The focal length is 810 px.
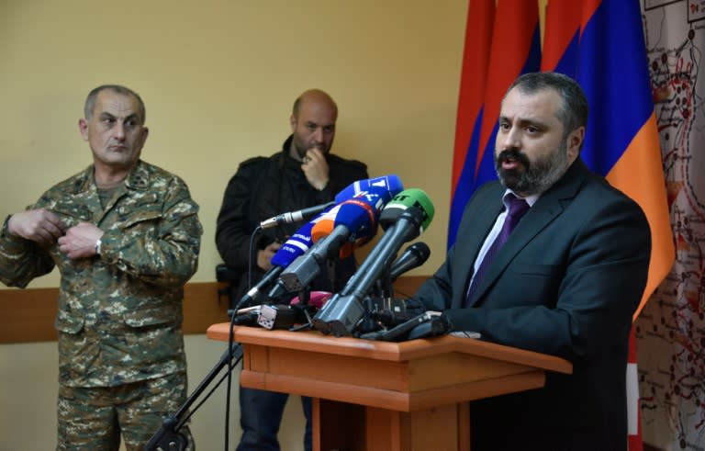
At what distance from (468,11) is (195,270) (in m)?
1.85

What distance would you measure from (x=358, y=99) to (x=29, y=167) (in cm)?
165

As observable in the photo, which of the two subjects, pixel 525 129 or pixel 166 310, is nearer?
pixel 525 129

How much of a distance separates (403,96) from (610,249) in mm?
2616

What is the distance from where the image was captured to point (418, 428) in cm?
152

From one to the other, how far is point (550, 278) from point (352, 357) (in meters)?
0.65

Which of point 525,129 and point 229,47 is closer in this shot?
point 525,129

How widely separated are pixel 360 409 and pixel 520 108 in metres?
0.84

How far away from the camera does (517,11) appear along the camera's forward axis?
349 centimetres

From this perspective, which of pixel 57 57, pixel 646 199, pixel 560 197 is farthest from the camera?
pixel 57 57

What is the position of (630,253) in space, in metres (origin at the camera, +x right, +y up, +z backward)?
(0.64, -0.06, -1.86)

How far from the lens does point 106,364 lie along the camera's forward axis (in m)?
2.87

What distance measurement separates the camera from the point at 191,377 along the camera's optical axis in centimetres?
399

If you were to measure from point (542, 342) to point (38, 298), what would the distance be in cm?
277

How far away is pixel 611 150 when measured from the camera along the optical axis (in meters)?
3.01

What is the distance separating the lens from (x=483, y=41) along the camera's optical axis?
373 centimetres

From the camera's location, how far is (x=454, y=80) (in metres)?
4.42

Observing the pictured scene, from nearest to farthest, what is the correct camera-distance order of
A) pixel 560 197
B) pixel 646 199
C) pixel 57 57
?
pixel 560 197 → pixel 646 199 → pixel 57 57

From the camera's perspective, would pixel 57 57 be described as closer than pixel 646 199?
No

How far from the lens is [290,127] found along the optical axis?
13.6 feet

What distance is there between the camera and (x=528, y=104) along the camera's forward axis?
200 centimetres

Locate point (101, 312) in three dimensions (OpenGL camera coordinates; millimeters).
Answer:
(-891, -310, -2877)

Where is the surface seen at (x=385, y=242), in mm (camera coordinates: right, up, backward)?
(59, -30, -1471)
